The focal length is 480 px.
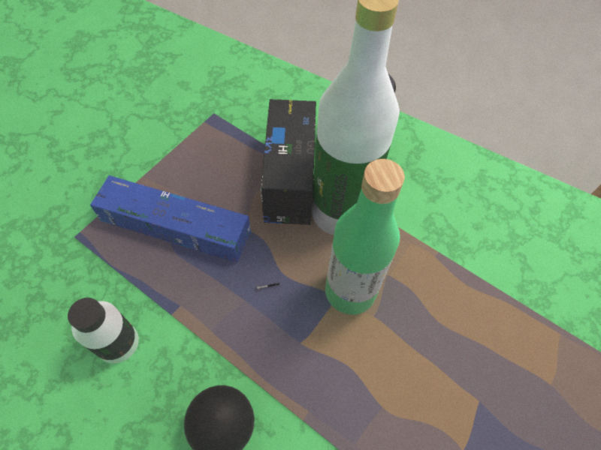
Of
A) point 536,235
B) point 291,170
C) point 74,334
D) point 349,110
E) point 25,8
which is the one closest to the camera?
point 349,110

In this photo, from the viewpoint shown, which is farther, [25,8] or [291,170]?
[25,8]

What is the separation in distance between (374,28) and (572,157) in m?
1.66

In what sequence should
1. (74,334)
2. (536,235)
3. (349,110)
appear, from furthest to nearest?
(536,235) → (74,334) → (349,110)

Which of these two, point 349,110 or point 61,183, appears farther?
point 61,183

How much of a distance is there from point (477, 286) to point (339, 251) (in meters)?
0.22

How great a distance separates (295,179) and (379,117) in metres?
0.15

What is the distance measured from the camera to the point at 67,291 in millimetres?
558

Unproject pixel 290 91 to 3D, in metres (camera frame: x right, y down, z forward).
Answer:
(-0.015, -0.201, 0.720)

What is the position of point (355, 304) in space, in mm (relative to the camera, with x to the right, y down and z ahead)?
(60, 86, 520)

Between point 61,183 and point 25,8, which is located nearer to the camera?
point 61,183

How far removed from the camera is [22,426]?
48.6cm

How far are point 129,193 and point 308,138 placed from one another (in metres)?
0.22

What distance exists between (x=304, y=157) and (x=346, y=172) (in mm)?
92

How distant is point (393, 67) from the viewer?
1.94 meters

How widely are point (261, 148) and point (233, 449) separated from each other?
1.261 ft

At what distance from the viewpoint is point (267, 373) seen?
513mm

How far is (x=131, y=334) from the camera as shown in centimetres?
50.7

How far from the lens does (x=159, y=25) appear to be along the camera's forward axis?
78.7 cm

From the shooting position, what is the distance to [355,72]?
1.313 feet

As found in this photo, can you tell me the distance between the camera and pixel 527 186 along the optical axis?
2.108 ft

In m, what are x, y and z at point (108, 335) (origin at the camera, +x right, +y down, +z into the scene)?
(-0.184, 0.106, 0.461)

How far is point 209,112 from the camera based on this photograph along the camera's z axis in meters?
0.70
